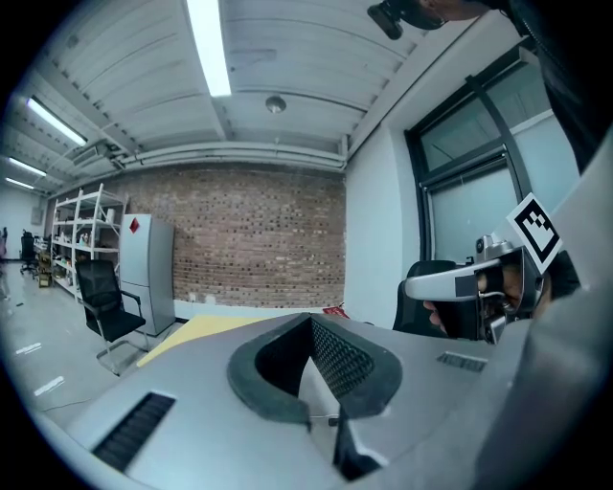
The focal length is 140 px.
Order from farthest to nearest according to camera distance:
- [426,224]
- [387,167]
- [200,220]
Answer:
[200,220], [387,167], [426,224]

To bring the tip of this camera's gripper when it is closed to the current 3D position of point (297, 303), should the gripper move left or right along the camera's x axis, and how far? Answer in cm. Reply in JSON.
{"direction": "left", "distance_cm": 16.9}

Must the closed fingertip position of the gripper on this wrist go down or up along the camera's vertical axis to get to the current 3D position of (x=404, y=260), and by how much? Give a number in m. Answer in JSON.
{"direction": "down", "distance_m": 0.107}

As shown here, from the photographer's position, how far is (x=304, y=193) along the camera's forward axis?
7.022 feet

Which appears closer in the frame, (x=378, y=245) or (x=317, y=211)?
(x=378, y=245)

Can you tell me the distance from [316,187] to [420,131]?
5.244 feet

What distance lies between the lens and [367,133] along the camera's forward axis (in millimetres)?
1497

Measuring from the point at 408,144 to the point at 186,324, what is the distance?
2447 mm

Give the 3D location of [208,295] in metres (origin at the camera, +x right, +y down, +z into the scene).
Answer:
(-1.431, 0.758, 1.760)

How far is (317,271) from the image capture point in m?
2.120

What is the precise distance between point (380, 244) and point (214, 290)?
2232 millimetres

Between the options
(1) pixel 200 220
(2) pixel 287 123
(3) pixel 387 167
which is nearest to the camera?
(3) pixel 387 167

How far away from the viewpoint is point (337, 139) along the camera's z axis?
190.3 centimetres

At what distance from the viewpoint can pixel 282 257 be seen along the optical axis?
2.023 metres

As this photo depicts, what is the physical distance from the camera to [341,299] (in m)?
2.170

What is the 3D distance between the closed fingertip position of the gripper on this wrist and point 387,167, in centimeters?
166.2

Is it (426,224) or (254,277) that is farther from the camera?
(254,277)

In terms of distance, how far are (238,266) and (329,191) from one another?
179.1 centimetres

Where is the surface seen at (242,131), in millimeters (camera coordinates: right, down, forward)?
(-959, -1629, 1700)

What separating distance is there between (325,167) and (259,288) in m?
2.079

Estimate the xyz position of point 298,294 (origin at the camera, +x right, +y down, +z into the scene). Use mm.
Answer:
(-146, 761, 2040)

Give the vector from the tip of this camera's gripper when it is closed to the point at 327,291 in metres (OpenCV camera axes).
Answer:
(0.279, 0.697, 2.021)

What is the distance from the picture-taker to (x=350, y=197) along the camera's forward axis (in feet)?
7.014

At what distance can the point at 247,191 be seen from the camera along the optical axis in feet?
6.439

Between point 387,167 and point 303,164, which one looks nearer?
point 387,167

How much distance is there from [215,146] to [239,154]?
34.0 cm

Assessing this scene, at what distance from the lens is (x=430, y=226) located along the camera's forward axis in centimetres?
109.7
